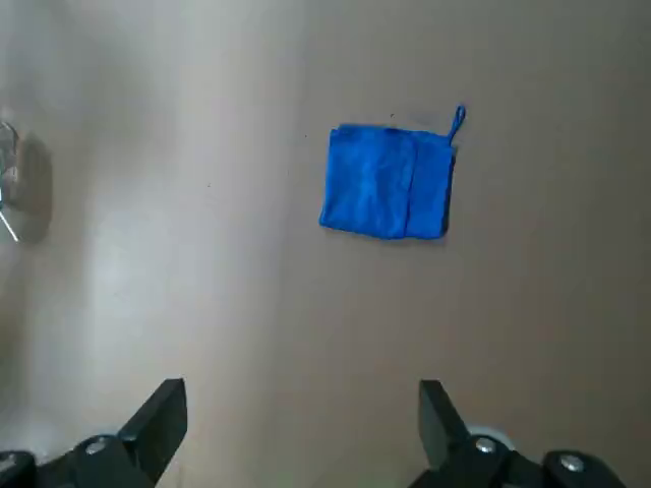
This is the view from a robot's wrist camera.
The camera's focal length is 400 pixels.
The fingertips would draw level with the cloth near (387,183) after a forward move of 41 cm.
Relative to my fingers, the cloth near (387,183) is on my right.
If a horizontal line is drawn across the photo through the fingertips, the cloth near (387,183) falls above it.
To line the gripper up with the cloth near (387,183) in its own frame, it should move 9 cm right and 9 cm up.
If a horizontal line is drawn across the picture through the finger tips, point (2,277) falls above it.
